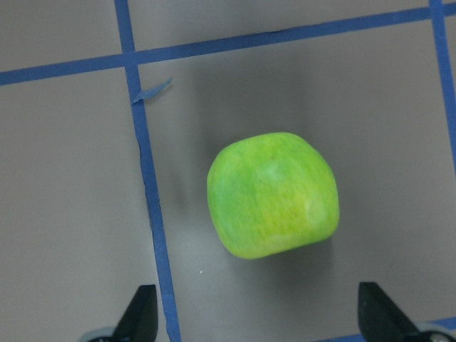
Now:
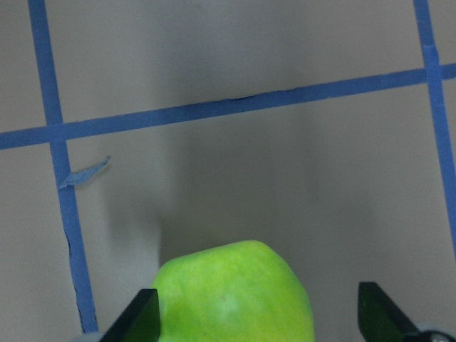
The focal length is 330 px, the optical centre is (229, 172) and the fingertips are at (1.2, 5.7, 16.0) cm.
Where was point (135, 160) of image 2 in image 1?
[192, 81]
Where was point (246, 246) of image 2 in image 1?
[286, 133]
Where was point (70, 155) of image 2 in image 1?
[140, 77]
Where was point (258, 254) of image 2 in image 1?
[295, 137]
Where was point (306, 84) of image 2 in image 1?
[330, 20]
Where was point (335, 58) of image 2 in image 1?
out of view
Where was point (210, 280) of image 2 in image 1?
[261, 149]
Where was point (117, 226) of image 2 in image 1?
[177, 134]
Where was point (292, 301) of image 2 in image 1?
[322, 166]
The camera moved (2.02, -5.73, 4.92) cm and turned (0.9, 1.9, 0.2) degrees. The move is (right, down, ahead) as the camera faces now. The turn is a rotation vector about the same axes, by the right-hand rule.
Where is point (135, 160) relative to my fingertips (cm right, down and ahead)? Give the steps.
Same point in image 1: (192, 81)
Lens distortion: small
With the camera's turn undone = (192, 81) rotated by (-0.9, -1.9, -0.2) degrees = (181, 86)
Shift in y = 86 - 160 = -74 px
Pixels from centre = 86 - 172 = -86 px
Depth = (focal length × move down - pixels from centre × move ahead) / shift = (330 × (-5.73) - (-86) × 4.92) / (-74) = (-1890.9 - (-423.12)) / (-74) = -1467.78 / (-74) = 19.8 cm
Right of the camera = (x - centre x) × depth / focal length = (135 - 229) × 19.8 / 330 = -5.6 cm
Down from the camera = (y - centre y) × depth / focal length = (160 - 172) × 19.8 / 330 = -0.7 cm
From the fingertips = (right, down, depth) - fingertips = (-5.6, -0.7, 19.8) - (1.2, 5.7, 16.0) = (-6.8, -6.4, 3.8) cm
Between the fingers? no
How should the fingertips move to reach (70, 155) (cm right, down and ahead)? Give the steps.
Same point in image 1: (140, 77)
Lens distortion: small
With the camera's turn undone = (140, 77) rotated by (-0.9, -1.9, -0.2) degrees = (128, 82)
Shift in y = 82 - 155 = -73 px
Pixels from centre = 82 - 172 = -90 px
Depth = (focal length × move down - pixels from centre × move ahead) / shift = (330 × (-5.73) - (-90) × 4.92) / (-73) = (-1890.9 - (-442.8)) / (-73) = -1448.1 / (-73) = 19.8 cm
Right of the camera = (x - centre x) × depth / focal length = (70 - 229) × 19.8 / 330 = -9.5 cm
Down from the camera = (y - centre y) × depth / focal length = (155 - 172) × 19.8 / 330 = -1.0 cm
From the fingertips = (right, down, depth) - fingertips = (-9.5, -1.0, 19.8) - (1.2, 5.7, 16.0) = (-10.7, -6.7, 3.8) cm
Between the fingers? no
